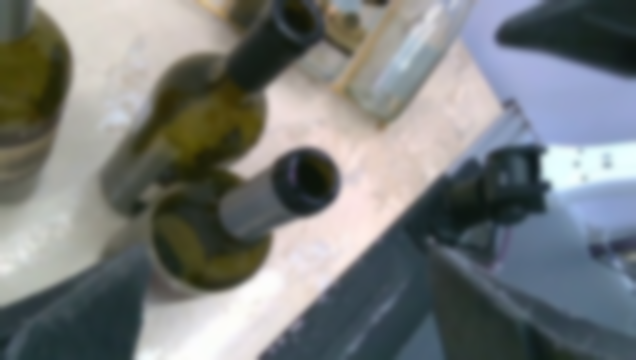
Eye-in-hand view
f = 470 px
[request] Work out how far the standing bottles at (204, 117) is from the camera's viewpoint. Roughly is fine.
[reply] 27cm
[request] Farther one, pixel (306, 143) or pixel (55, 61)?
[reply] Pixel (306, 143)
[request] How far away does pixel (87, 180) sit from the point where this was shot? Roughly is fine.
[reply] 42cm
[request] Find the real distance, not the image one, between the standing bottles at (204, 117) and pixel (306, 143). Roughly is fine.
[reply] 30cm
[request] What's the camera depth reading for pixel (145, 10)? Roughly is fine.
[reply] 50cm
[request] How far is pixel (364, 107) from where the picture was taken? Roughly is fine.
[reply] 59cm
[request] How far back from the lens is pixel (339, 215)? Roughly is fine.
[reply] 57cm
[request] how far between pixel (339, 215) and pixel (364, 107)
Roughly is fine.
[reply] 14cm
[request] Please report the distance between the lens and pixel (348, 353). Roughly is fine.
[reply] 51cm
